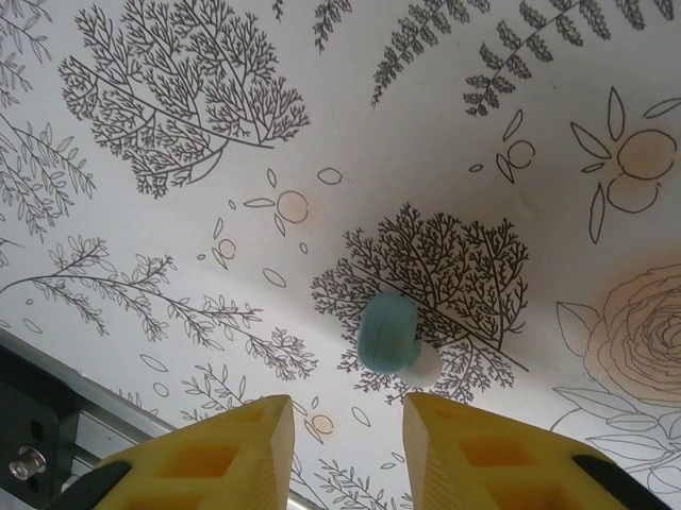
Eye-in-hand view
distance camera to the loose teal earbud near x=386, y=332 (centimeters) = 11
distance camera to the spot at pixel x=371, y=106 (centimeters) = 10
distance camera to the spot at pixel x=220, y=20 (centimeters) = 10
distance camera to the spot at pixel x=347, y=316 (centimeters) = 12
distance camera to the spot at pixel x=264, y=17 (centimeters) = 10
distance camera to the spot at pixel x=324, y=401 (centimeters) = 13
